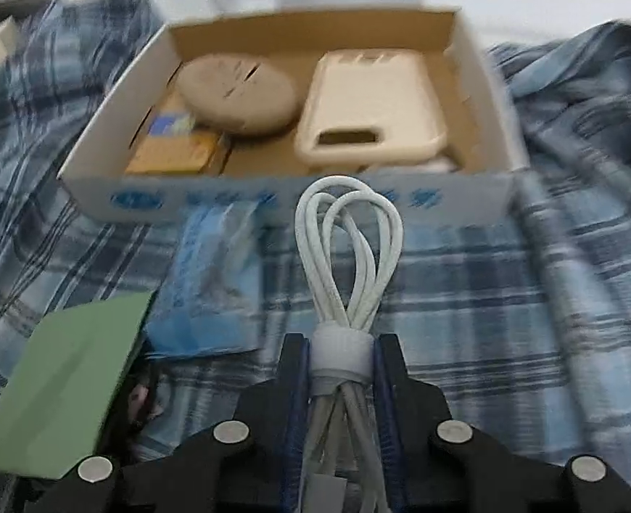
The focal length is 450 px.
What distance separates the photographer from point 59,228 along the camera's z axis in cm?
24.7

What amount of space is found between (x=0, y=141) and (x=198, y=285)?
305 mm

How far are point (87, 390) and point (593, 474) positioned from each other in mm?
156

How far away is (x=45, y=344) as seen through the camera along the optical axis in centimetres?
16.8

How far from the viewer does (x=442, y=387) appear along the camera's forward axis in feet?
0.52

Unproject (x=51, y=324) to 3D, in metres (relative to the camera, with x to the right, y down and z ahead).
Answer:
(-0.122, 0.033, 0.178)

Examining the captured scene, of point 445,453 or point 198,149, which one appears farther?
point 198,149

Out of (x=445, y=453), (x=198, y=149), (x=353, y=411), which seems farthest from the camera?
(x=198, y=149)

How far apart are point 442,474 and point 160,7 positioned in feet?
1.89

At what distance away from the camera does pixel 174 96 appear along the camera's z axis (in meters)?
0.29

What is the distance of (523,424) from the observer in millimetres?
143

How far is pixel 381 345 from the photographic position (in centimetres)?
11.3

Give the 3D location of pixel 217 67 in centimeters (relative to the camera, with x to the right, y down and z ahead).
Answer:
(-6.6, -12.4, 27.1)

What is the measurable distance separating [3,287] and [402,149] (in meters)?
0.23

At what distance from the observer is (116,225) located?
24.6 centimetres

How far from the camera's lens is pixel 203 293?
16.1 cm

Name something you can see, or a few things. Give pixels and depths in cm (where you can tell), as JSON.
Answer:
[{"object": "coiled white cable", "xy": [345, 278]}, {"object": "yellow pack", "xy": [177, 154], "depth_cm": 24.1}, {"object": "cream phone case", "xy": [373, 111], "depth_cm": 25.0}, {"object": "round tan disc", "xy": [238, 96], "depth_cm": 25.5}, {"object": "blue packet", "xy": [209, 289], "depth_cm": 16.4}, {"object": "green card", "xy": [64, 394], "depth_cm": 14.3}]

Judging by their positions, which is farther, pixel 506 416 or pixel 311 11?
pixel 311 11
